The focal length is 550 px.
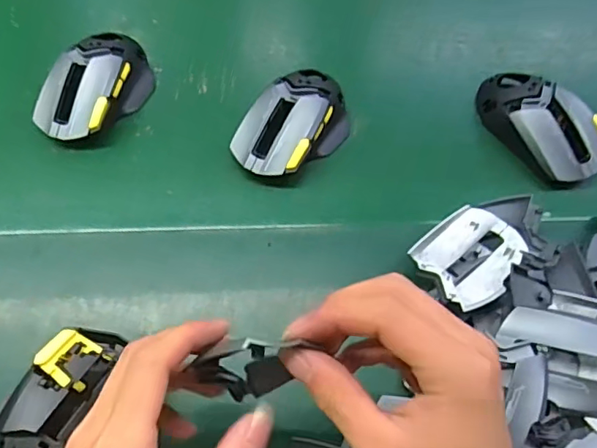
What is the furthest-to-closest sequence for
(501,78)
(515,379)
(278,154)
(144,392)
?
(501,78) > (278,154) > (515,379) > (144,392)

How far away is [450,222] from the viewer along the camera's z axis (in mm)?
388

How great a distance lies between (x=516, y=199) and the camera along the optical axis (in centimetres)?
40.7

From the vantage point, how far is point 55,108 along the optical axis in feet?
1.425

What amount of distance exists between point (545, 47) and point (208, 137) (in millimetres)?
328

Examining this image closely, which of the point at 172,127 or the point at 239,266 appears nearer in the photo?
the point at 239,266

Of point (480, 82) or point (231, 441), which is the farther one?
point (480, 82)

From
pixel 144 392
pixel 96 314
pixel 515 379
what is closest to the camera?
pixel 144 392

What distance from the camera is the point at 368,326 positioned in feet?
0.746

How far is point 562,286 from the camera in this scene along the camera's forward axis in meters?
0.368

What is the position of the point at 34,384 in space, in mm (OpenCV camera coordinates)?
(-146, 88, 300)

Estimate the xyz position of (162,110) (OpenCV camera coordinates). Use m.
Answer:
(-0.116, -0.097, 0.466)

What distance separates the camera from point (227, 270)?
15.62 inches

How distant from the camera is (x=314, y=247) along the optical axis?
1.329 feet

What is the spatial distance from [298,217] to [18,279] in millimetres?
209

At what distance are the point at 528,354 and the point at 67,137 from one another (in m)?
0.370

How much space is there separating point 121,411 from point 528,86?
39.5cm

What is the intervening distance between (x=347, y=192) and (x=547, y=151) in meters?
0.163

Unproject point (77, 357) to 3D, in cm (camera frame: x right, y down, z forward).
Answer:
(-12.9, 7.8, 31.7)

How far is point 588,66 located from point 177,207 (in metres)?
0.397

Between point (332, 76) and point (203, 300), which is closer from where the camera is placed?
point (203, 300)

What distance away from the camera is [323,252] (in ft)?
1.316

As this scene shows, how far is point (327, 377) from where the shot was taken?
9.43 inches
